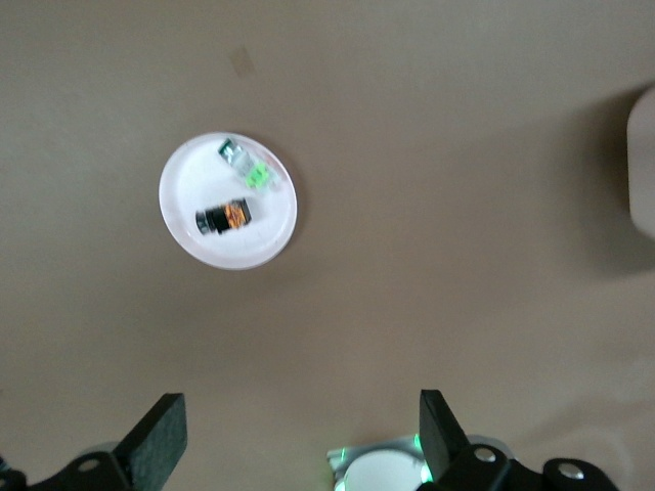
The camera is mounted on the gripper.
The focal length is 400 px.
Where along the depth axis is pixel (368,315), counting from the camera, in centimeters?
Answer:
approx. 60.1 cm
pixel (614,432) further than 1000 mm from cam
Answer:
no
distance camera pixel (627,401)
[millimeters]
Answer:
approx. 639 mm
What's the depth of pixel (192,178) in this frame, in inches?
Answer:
approx. 21.0 in
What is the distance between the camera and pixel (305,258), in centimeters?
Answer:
approx. 57.1 cm
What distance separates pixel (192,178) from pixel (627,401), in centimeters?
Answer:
approx. 75.9 cm
